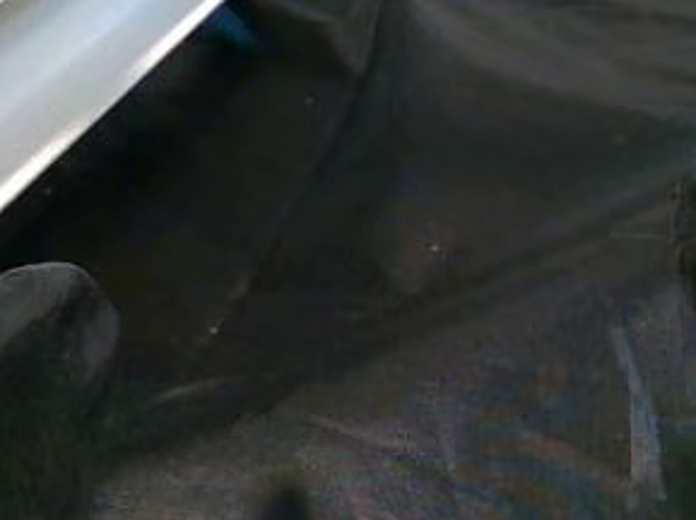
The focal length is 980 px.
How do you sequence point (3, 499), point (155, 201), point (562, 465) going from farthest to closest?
1. point (155, 201)
2. point (562, 465)
3. point (3, 499)

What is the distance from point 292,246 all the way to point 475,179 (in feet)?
0.20

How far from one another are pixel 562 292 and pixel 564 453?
53 mm

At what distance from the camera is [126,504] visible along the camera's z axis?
184 millimetres

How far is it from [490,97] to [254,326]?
0.15 meters

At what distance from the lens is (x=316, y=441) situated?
0.20 m

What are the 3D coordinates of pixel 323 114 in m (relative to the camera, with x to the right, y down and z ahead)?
(-0.008, -0.050, 0.330)

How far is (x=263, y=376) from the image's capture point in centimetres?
21.3

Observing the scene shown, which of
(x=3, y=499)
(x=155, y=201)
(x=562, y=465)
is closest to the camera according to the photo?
(x=3, y=499)

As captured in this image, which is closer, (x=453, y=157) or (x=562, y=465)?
(x=562, y=465)

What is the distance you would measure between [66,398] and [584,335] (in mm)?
153

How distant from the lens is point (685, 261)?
10.2 centimetres

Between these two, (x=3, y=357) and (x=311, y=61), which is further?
(x=311, y=61)

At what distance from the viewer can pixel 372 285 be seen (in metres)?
0.24

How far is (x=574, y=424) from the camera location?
0.20m

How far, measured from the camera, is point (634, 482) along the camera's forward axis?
184 mm

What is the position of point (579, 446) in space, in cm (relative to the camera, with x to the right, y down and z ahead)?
(4.3, 3.4, 19.1)

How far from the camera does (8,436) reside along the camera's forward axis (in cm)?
7.5

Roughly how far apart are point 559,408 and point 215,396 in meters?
0.07

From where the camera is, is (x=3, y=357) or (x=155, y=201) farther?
(x=155, y=201)

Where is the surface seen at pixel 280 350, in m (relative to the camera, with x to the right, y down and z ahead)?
(-0.015, 0.019, 0.221)

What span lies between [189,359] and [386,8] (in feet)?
0.76

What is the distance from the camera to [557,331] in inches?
8.68
